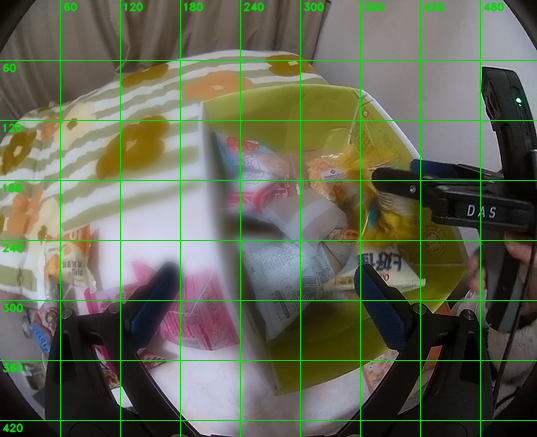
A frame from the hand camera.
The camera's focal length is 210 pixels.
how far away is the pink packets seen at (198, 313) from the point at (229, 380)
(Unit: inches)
Approximately 4.9 in.
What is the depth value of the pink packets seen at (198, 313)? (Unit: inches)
Approximately 6.5 in.
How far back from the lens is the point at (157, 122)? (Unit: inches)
Approximately 24.1 in.
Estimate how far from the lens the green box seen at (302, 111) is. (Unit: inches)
Approximately 11.3 in.
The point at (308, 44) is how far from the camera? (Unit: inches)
Approximately 38.4 in.
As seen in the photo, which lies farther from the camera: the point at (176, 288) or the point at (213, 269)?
The point at (213, 269).
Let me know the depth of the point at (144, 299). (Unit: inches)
Approximately 2.7 in.
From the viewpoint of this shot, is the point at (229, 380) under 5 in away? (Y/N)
N.
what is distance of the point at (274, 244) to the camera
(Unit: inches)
Approximately 8.3 in.
